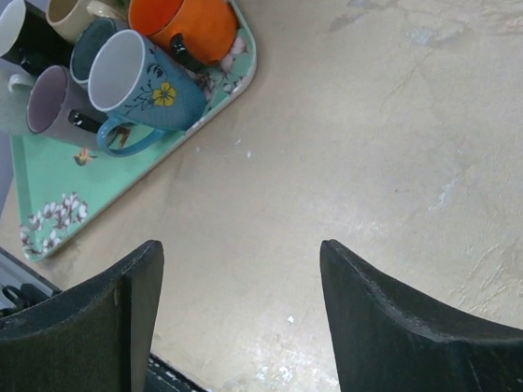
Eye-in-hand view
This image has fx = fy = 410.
[request] Where is the yellow flower at (162, 94) vertically in the frame compared to the orange mug at (181, 15), up or down?
A) up
B) down
[reply] B) down
[request] Right or left? Which way must the orange mug at (181, 15) be moved for it to appear horizontally centred in the photo?
A) left
B) right
[reply] B) right
[request] Tell me if the yellow flower at (162, 94) is on the right or left side of the gripper as shown in the photo.
A) right
B) left
[reply] B) left
